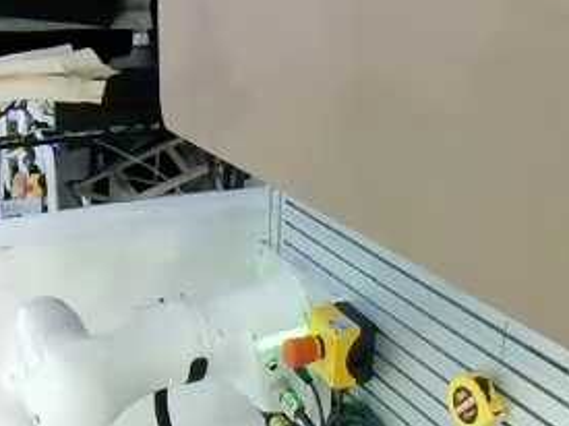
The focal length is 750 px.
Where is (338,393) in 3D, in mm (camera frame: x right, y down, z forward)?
(67, 231, 938)

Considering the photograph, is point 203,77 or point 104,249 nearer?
point 203,77

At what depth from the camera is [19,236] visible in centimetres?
199.1

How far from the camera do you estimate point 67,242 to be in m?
1.99

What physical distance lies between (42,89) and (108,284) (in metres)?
0.56

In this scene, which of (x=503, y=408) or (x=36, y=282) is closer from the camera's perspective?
(x=503, y=408)

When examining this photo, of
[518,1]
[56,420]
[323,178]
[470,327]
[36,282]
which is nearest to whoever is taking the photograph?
[518,1]

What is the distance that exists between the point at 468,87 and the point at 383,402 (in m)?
0.53

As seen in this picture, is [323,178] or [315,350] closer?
[323,178]

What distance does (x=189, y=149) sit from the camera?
3621 mm

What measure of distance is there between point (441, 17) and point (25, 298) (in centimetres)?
167.4

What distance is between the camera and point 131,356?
915 millimetres

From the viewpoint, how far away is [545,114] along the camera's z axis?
0.42 m

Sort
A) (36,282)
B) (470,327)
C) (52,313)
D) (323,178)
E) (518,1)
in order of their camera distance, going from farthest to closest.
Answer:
(36,282)
(52,313)
(470,327)
(323,178)
(518,1)

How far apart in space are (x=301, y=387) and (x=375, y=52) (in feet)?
1.80

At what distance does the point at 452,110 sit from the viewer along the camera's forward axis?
0.50m

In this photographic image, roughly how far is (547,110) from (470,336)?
361 mm

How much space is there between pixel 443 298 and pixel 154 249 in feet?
4.78

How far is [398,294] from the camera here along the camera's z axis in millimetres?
839

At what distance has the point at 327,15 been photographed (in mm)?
631

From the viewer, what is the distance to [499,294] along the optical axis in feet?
1.56

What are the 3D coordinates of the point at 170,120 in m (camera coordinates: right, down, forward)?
(-0.162, -0.130, 1.051)

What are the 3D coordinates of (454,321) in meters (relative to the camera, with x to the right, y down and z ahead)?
(0.173, 0.110, 0.747)
